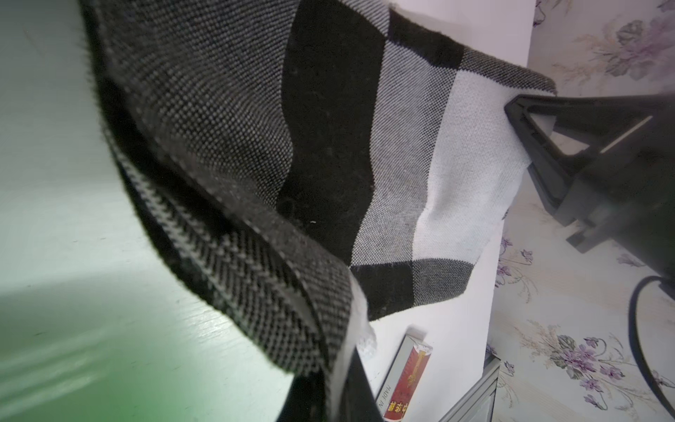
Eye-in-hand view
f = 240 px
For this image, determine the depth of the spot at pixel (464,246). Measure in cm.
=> 24.2 cm.
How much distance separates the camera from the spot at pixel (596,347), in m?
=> 0.376 m.
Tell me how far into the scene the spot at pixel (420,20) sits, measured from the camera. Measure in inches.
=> 8.2 in.
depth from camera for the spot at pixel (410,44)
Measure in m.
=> 0.165 m.
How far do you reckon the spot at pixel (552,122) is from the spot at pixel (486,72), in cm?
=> 6.7 cm.
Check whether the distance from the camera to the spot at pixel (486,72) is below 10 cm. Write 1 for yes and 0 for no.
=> 0
